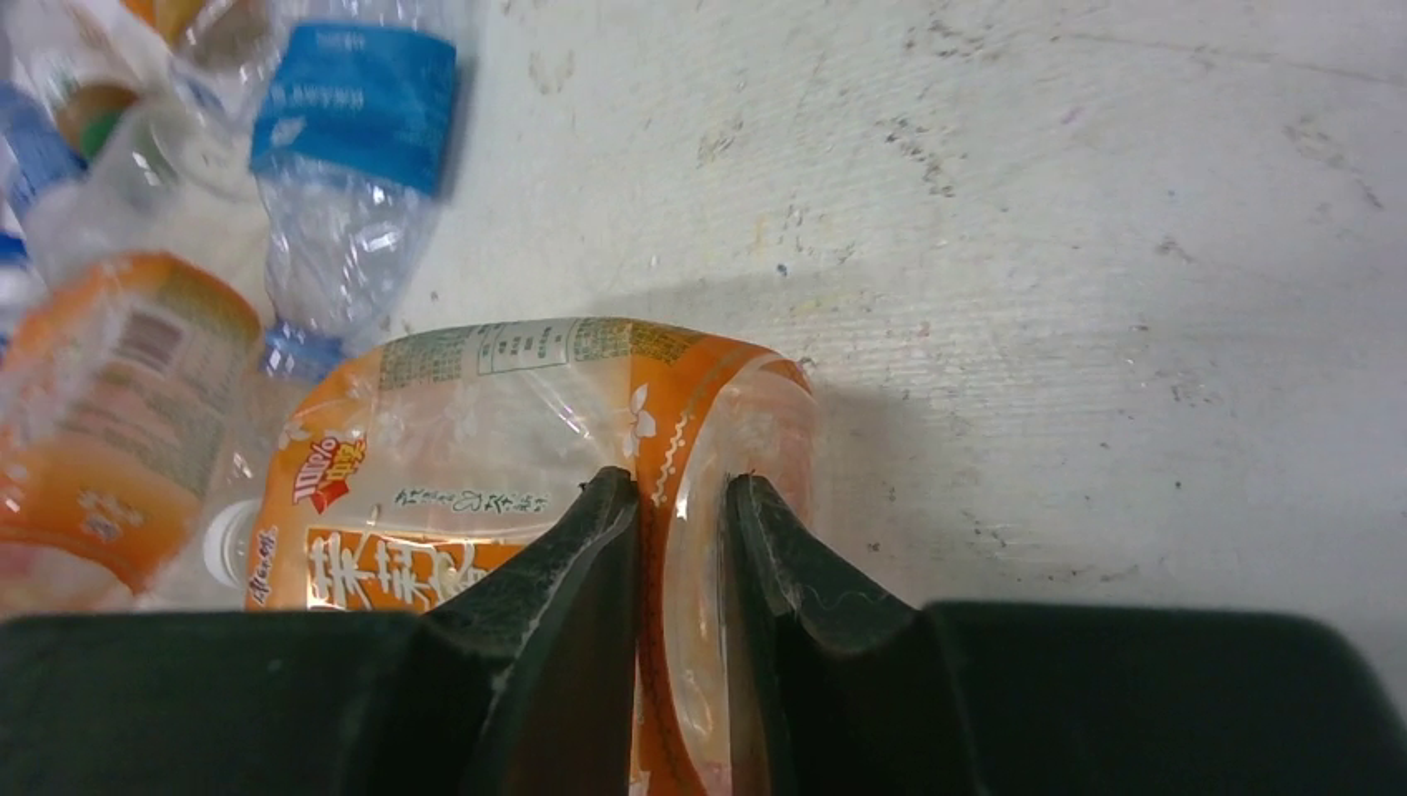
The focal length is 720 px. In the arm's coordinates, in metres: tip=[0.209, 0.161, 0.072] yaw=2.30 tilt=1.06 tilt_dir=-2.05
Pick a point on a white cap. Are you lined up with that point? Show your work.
White cap: pixel (231, 526)
Where the gripper would land if it went straight down: (816, 477)
Error right in the picture ≈ -0.234 m
Error up in the picture ≈ -0.024 m
Picture right, in the arm's axes = (cos(yaw), sin(yaw)) = (cos(2.30), sin(2.30)) = (-0.666, 0.746)
Picture up, in the arm's axes = (-sin(yaw), cos(yaw)) = (-0.746, -0.666)
Move = error right · picture right + error up · picture up = -0.234 · (-0.666, 0.746) + (-0.024) · (-0.746, -0.666) = (0.174, -0.159) m
Goal = tip + move = (0.209, 0.161) + (0.174, -0.159) = (0.383, 0.002) m
Length of the move = √(0.174² + (-0.159)²) = 0.236 m
Lined up (within 0.02 m)? 0.236 ≥ 0.02, so no
